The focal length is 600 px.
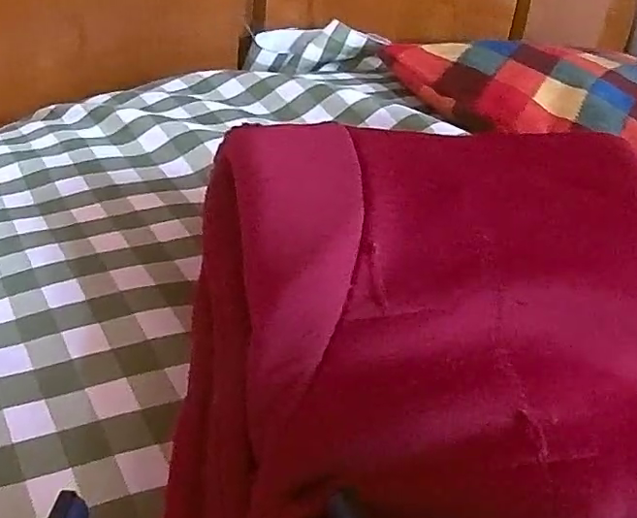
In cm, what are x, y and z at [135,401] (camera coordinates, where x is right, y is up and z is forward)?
(-6.0, -4.7, 18.7)

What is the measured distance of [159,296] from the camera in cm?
22.9

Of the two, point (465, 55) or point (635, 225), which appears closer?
point (635, 225)

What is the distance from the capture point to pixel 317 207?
7.49 inches

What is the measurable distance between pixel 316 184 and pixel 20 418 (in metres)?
0.12

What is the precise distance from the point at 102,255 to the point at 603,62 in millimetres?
441

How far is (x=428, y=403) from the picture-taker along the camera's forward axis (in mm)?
145

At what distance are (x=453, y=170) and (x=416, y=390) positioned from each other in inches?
4.09

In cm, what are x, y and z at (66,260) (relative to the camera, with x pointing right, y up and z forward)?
(-10.6, 0.1, 23.8)

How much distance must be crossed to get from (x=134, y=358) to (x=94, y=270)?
5.5 cm

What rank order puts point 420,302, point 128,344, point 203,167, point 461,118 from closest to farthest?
1. point 420,302
2. point 128,344
3. point 203,167
4. point 461,118

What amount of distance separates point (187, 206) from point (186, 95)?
13.2cm

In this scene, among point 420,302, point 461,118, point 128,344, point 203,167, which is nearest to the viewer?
point 420,302

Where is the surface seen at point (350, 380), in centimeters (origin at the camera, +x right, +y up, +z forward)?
(0.8, -3.0, 14.8)

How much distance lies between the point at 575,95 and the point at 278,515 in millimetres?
370

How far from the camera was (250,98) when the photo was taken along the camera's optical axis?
1.255 ft

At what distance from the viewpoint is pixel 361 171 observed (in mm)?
208

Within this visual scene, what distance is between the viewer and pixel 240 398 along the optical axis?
14.8 centimetres

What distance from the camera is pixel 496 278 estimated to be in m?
0.18

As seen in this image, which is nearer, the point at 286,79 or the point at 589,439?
the point at 589,439

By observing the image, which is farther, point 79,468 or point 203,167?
point 203,167

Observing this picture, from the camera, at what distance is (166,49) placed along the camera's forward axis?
43.0cm

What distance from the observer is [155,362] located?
201 millimetres
